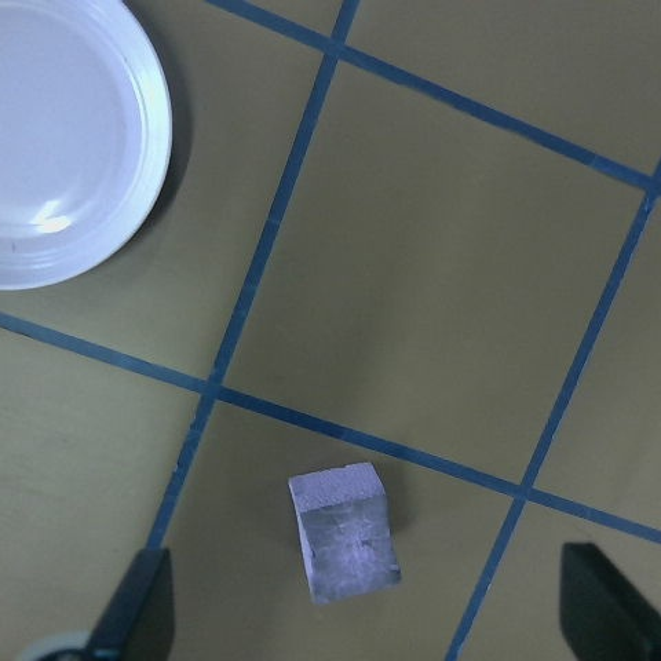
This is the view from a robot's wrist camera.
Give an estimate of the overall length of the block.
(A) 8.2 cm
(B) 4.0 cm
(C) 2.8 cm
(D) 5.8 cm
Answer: (A) 8.2 cm
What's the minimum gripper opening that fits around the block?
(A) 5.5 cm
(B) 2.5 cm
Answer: (A) 5.5 cm
